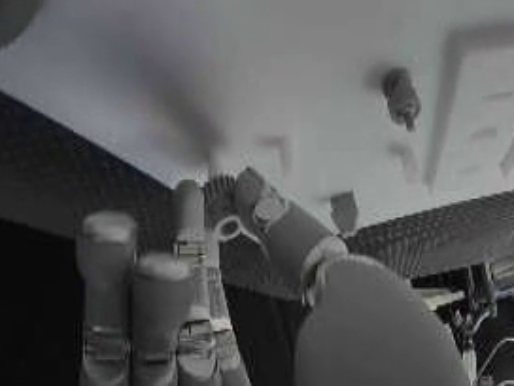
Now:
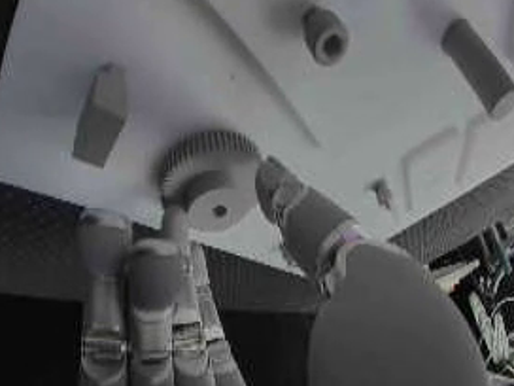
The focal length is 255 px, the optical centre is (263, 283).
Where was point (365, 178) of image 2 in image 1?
[372, 48]
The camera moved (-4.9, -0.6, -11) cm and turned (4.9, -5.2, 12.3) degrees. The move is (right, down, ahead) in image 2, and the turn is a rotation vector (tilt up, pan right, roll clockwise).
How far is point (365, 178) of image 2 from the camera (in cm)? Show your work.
Match in image 1: (372, 48)
Lens distortion: too large to triangulate
Depth by eye ~ 19.0 cm
